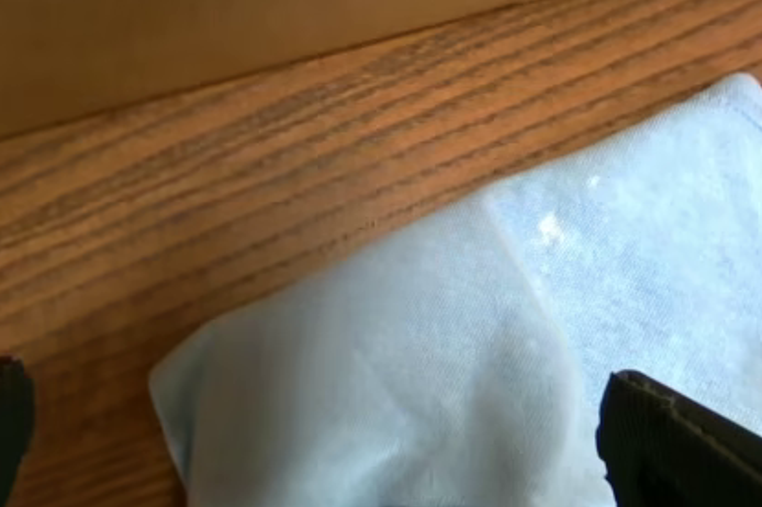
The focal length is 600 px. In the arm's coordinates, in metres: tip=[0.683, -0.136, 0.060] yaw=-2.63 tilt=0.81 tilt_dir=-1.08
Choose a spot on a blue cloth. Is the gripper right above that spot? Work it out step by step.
Blue cloth: at (682, 256)
Spot straight below the gripper: (309, 394)
Error right in the picture ≈ 0.101 m
Error up in the picture ≈ 0.036 m
Picture right, in the arm's axes = (cos(yaw), sin(yaw)) = (cos(-2.63), sin(-2.63)) = (-0.872, -0.490)
Picture up, in the arm's axes = (-sin(yaw), cos(yaw)) = (0.490, -0.872)
Move = error right × picture right + error up × picture up = 0.101 × (-0.872, -0.490) + 0.036 × (0.490, -0.872) = (-0.070, -0.081) m
New position = tip + move = (0.683, -0.136) + (-0.070, -0.081) = (0.613, -0.217) m
Distance to move = √((-0.070)² + (-0.081)²) = 0.107 m
Lined up (within 0.02 m)? 0.107 ≥ 0.02, so no
